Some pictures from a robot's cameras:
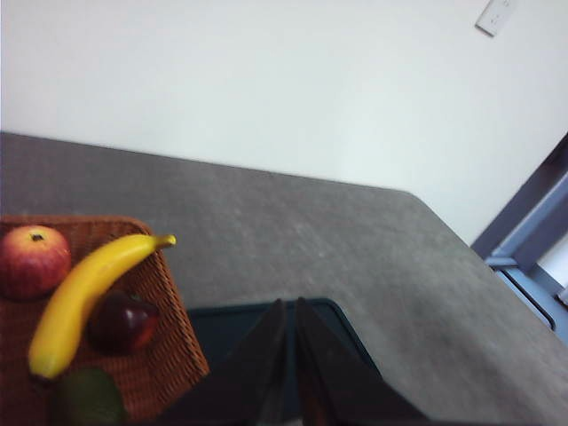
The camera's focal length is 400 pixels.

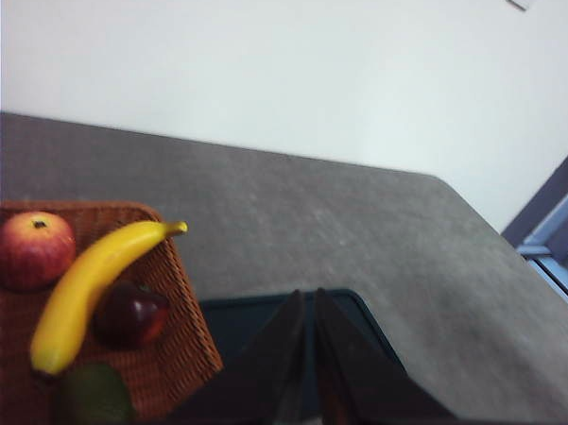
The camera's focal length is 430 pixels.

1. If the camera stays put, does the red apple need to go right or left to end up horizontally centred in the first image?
Right.
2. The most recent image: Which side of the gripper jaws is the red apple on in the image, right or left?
Left.
